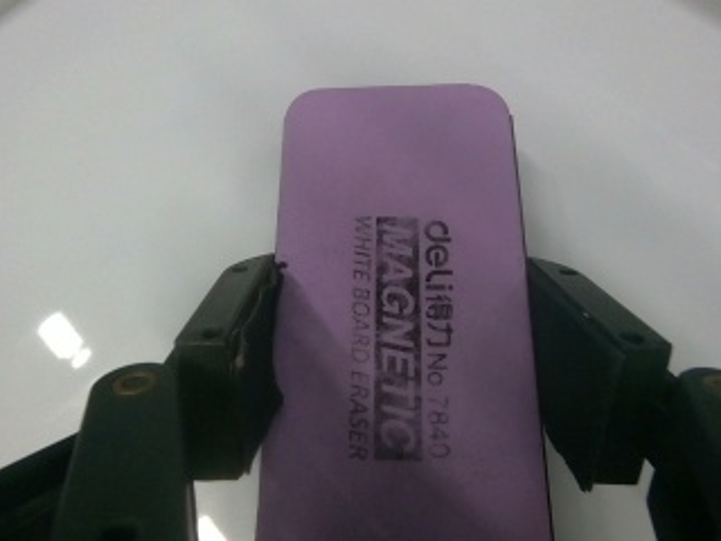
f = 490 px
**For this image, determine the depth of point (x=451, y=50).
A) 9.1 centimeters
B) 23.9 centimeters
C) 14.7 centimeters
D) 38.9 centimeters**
C

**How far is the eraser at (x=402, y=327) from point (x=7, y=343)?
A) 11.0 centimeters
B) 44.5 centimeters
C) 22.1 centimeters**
A

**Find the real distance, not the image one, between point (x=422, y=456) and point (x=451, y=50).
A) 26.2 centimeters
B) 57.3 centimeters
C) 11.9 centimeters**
C

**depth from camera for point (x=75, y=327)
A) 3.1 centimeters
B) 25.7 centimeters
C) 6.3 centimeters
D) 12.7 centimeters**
D

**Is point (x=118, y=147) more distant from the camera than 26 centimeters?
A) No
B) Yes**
A

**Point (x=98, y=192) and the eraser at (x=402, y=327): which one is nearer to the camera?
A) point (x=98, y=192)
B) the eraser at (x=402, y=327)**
B

